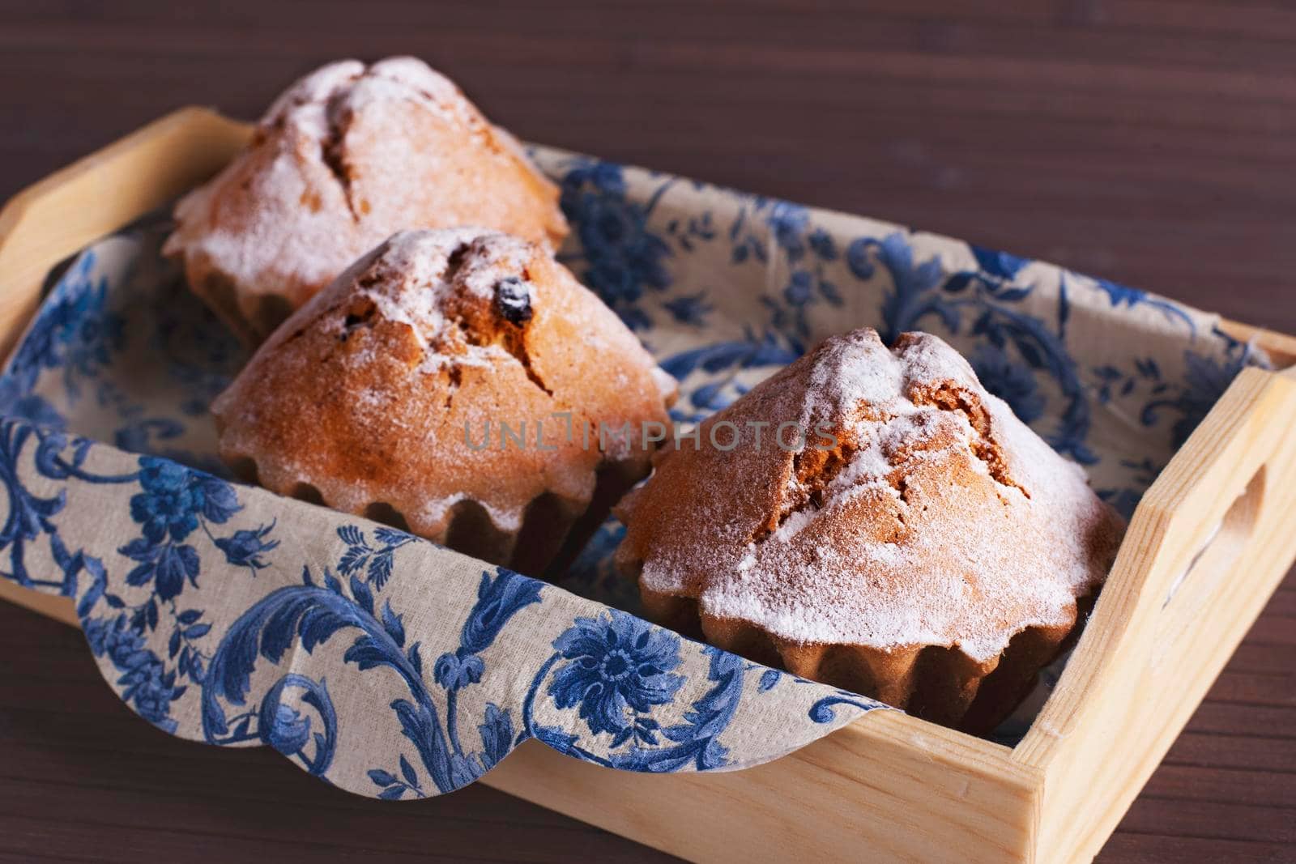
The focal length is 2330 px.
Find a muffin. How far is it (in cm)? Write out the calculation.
Location: (872, 531)
Edges: (632, 492), (1106, 570)
Size in the image = √((1106 − 632)² + (570 − 492)²) = 480 px
Physical size ≈ 8.2 cm
Distance = focal length × physical size ÷ size in the image = 2330 × 8.2 ÷ 480 = 39.8 cm
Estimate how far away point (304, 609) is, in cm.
40.4
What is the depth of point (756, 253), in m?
0.53
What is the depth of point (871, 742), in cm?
36.4
